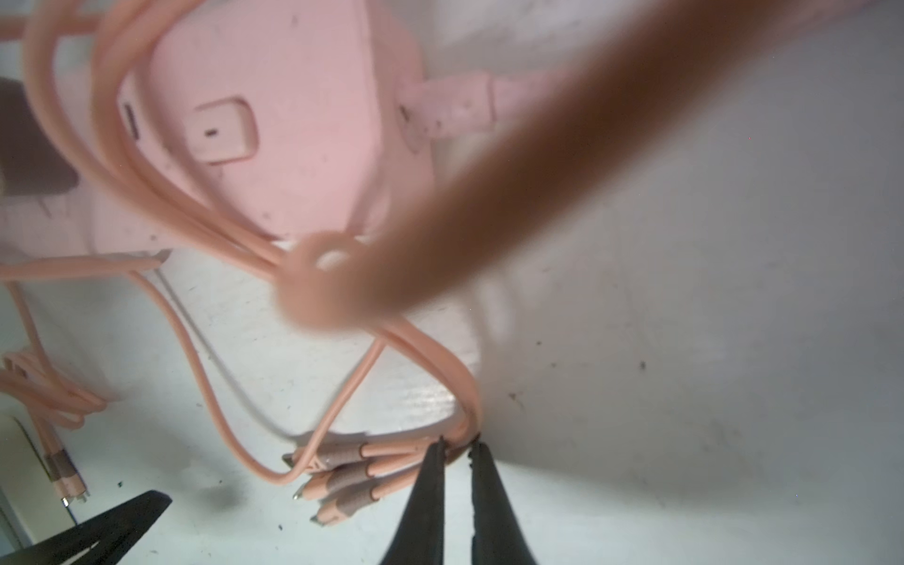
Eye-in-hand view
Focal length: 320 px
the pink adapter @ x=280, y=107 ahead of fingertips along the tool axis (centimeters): 0.8
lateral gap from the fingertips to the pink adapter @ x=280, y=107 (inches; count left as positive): +1.4
